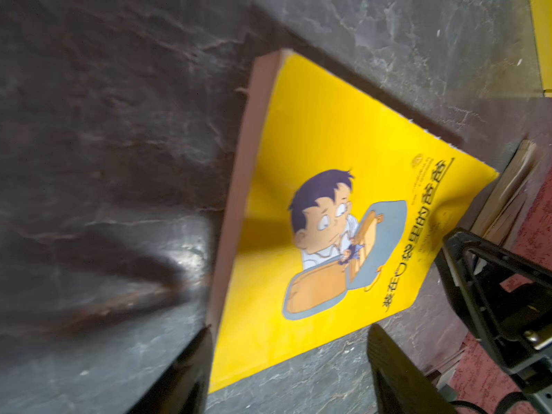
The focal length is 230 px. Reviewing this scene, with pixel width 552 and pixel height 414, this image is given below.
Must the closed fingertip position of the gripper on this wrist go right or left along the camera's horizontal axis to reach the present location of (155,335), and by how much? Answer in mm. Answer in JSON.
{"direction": "left", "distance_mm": 58}

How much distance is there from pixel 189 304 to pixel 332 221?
0.254ft

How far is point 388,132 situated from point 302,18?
2.46 inches

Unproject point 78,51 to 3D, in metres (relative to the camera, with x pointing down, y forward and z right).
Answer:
(-0.039, 0.066, -0.053)

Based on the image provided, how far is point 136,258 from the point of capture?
91 millimetres

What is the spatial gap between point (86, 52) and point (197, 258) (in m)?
0.073

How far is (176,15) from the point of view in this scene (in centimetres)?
7.4

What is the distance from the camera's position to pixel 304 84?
0.083m

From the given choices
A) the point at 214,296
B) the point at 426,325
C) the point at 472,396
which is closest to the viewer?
the point at 214,296

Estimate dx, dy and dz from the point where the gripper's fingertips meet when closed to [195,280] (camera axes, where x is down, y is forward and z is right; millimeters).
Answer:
(-20, 13, -41)

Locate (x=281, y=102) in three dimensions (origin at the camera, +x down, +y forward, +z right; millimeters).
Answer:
(-34, 82, 2)

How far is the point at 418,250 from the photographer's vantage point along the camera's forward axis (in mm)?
188

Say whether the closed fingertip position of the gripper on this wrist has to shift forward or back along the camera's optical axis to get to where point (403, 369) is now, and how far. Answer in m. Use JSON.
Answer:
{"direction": "back", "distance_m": 0.027}

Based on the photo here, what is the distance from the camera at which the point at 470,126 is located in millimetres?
208

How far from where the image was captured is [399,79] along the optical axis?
0.136m

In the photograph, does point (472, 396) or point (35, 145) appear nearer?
point (35, 145)

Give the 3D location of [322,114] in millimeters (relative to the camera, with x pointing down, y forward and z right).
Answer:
(-35, 91, 19)

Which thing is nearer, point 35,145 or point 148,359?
point 35,145

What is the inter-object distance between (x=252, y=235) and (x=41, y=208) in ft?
0.212

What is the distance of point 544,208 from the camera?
0.524m

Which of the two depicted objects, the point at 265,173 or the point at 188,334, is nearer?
the point at 265,173

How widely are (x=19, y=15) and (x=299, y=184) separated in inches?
3.48

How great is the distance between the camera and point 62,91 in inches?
2.65

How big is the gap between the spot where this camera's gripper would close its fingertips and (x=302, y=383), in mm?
128

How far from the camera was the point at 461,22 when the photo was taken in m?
0.151

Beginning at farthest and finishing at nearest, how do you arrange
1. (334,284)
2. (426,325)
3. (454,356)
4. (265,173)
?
(454,356) → (426,325) → (334,284) → (265,173)

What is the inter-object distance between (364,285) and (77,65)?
175mm
